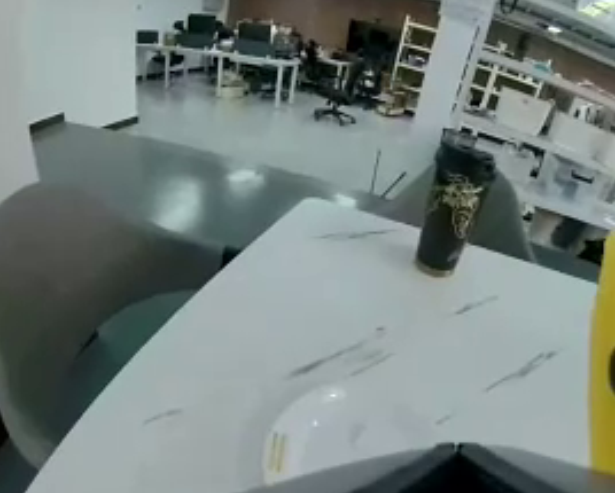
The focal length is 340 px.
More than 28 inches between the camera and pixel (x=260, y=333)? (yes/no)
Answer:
no
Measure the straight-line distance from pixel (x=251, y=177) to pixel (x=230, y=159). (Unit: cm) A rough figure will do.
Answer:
roughly 44 centimetres
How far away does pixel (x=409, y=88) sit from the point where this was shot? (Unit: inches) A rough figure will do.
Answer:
roughly 199 inches
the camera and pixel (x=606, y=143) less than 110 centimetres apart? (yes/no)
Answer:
no
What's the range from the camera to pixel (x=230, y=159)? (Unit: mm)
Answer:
roughly 3215 millimetres
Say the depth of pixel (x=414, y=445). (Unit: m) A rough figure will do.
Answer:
roughly 0.27 metres
